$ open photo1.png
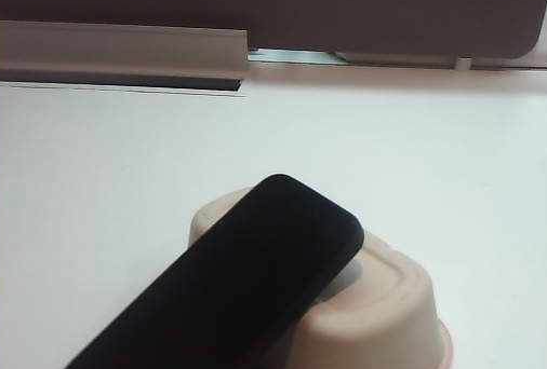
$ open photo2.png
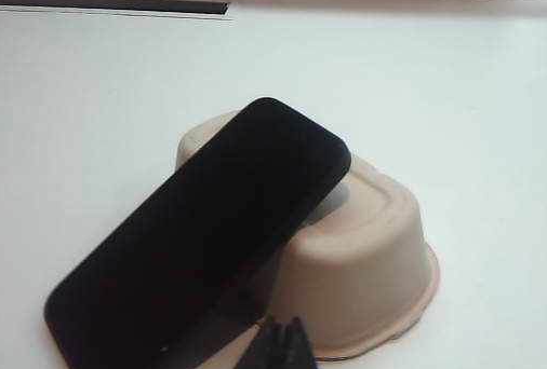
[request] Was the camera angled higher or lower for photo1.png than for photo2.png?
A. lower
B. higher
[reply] B.
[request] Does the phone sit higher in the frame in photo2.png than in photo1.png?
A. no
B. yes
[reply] B.
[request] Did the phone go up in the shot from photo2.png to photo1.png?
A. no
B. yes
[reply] A.
